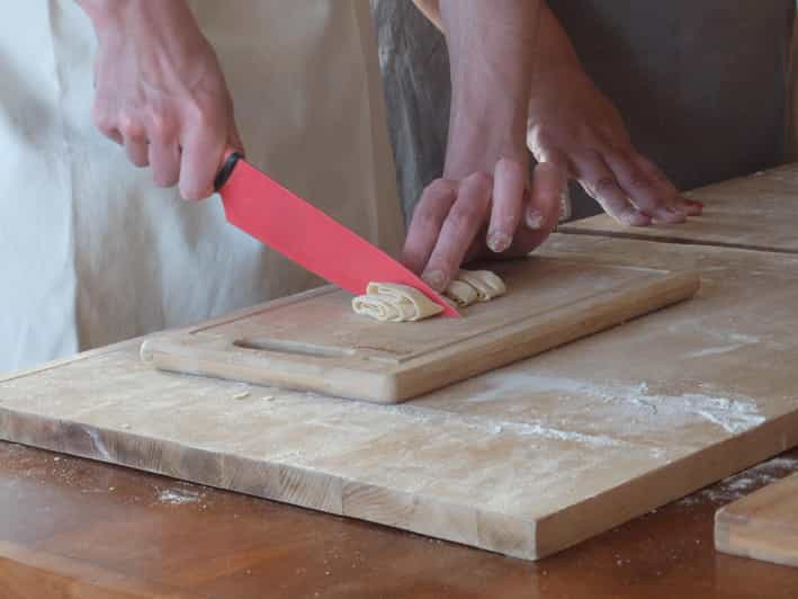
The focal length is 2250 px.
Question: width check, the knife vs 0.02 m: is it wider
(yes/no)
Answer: yes

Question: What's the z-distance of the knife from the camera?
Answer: approximately 1.46 m

